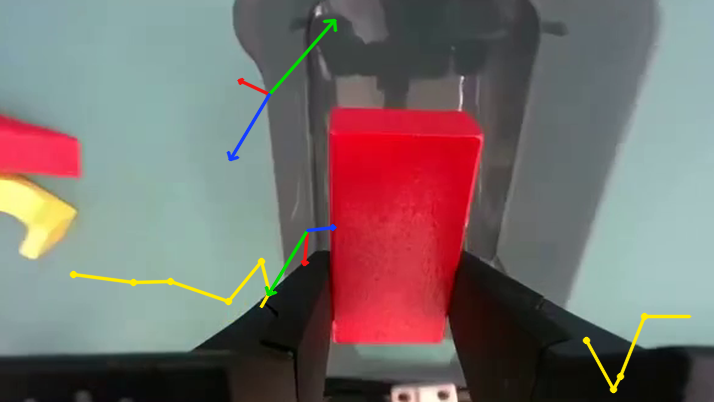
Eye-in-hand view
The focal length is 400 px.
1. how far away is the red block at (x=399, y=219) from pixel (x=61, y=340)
About 14.9 inches apart.
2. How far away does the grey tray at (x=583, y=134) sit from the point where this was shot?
It's roughly 8.9 inches from the lens.
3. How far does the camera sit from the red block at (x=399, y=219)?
3.5 inches.
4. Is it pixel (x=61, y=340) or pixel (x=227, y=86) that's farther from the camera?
Pixel (x=61, y=340), by depth.
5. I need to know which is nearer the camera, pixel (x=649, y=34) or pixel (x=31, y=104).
Pixel (x=649, y=34) is nearer the lens.
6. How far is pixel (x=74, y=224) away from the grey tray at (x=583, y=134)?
Around 13.3 inches, point to point.
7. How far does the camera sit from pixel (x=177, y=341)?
That's 12.9 inches.
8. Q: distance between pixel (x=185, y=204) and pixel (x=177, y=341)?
My estimate is 5.2 inches.
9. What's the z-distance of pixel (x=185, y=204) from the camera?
It's 10.5 inches away.
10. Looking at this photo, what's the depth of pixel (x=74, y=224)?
Around 11.1 inches.
